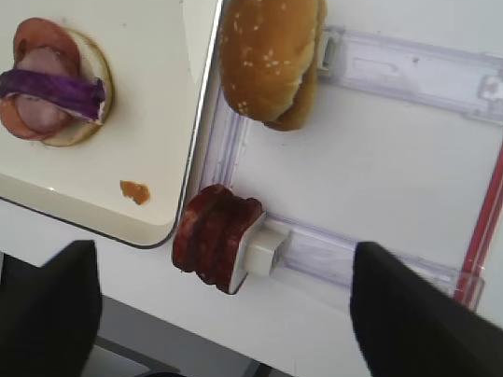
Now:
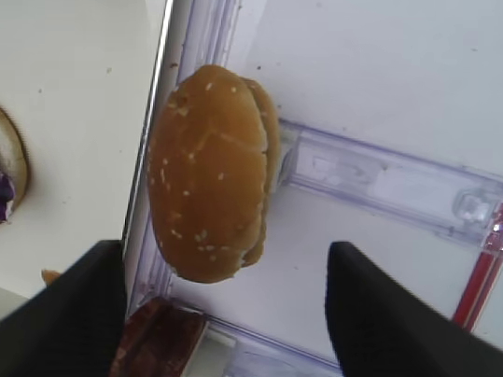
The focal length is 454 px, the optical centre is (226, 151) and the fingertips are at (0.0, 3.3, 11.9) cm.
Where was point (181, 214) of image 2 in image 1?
[251, 47]
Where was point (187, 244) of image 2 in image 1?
[256, 68]
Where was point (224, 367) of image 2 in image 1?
[281, 242]
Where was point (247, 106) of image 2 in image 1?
out of view
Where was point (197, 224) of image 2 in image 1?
[265, 47]
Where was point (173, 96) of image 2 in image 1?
out of view
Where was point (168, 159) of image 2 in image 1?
[240, 12]
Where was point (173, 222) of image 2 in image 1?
[245, 56]
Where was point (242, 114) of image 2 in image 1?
out of view
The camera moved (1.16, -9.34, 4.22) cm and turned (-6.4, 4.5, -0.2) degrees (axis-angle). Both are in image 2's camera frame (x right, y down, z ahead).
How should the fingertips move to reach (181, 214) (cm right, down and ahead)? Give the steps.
Same point in image 1: (251, 47)
Lens distortion: small
Corrected for the turn = (251, 47) rotated by (6.4, -4.5, 0.2) degrees = (216, -8)
Disparity in y = -8 - 214 = -222 px
Pixels from centre = -8 - 151 = -159 px
Depth = (focal length * move down - pixels from centre * move ahead) / disparity = (454 * (-9.34) - (-159) * 4.22) / (-222) = (-4240.36 - (-670.98)) / (-222) = -3569.38 / (-222) = 16.1 cm
Right of the camera = (x - centre x) * depth / focal length = (181 - 226) * 16.1 / 454 = -1.6 cm
Down from the camera = (y - centre y) * depth / focal length = (214 - 151) * 16.1 / 454 = 2.2 cm
Offset = (right, down, depth) - fingertips = (-1.6, 2.2, 16.1) - (0.0, 3.3, 11.9) = (-1.6, -1.1, 4.2) cm
If I closed now, would that point be between the fingertips? no
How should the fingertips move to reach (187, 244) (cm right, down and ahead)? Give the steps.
Same point in image 1: (256, 68)
Lens distortion: small
Corrected for the turn = (256, 68) rotated by (6.4, -4.5, 0.2) degrees = (221, 15)
Disparity in y = 15 - 244 = -229 px
Pixels from centre = 15 - 151 = -136 px
Depth = (focal length * move down - pixels from centre * move ahead) / disparity = (454 * (-9.34) - (-136) * 4.22) / (-229) = (-4240.36 - (-573.92)) / (-229) = -3666.44 / (-229) = 16.0 cm
Right of the camera = (x - centre x) * depth / focal length = (187 - 226) * 16.0 / 454 = -1.4 cm
Down from the camera = (y - centre y) * depth / focal length = (244 - 151) * 16.0 / 454 = 3.3 cm
Offset = (right, down, depth) - fingertips = (-1.4, 3.3, 16.0) - (0.0, 3.3, 11.9) = (-1.4, 0.0, 4.1) cm
If I closed now, would that point be between the fingertips? no
